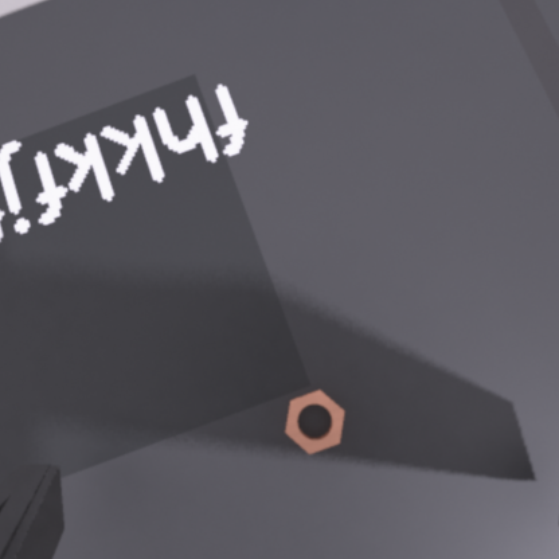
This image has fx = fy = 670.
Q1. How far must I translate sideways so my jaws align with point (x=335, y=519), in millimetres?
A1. right by 5

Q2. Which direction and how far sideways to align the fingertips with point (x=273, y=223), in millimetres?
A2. left by 5

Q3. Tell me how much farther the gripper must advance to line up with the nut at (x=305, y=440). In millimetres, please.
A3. 12

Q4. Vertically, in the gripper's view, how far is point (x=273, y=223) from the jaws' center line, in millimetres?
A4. up by 36

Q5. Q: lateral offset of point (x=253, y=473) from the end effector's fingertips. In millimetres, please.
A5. left by 9

